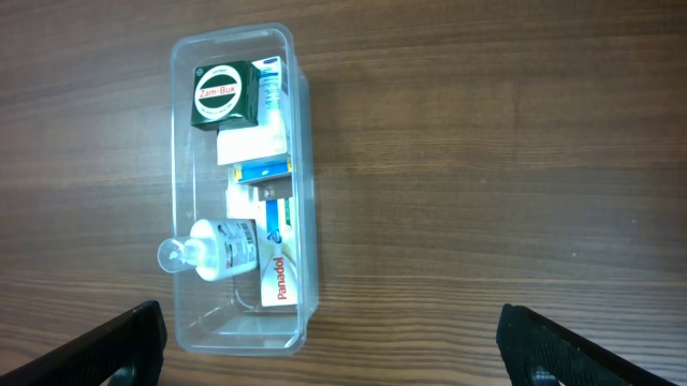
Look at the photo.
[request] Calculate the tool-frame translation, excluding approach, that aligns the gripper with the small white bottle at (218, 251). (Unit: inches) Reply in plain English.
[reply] In the end effector's frame, pointing the fingers straight at the small white bottle at (218, 251) calls for a shift of 4.7 inches to the left and 4.8 inches down.
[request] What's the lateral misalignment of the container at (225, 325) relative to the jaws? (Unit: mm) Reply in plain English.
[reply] The lateral move that lines the hand up with the container at (225, 325) is 129 millimetres to the left.
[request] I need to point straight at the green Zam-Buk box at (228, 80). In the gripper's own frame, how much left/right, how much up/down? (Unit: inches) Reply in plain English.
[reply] The in-plane displacement from the gripper axis to the green Zam-Buk box at (228, 80) amounts to 4.5 inches to the left and 1.1 inches up.
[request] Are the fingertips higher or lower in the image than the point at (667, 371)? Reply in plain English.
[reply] In the image, the fingertips appear higher than the point at (667, 371).
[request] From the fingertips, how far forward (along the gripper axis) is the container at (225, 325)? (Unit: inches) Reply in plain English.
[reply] Counting only the direction the gripper points, the container at (225, 325) is ahead of the jaw tips by 8.6 inches.
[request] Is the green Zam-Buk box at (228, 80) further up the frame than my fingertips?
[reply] Yes.
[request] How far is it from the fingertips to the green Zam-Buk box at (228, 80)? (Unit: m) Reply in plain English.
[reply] Straight-line range from the fingertips to the green Zam-Buk box at (228, 80): 0.309 metres.
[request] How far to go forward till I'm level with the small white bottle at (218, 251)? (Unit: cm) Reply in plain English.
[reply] In the pointing direction, the distance still to close between the jaws and the small white bottle at (218, 251) is 20.9 centimetres.
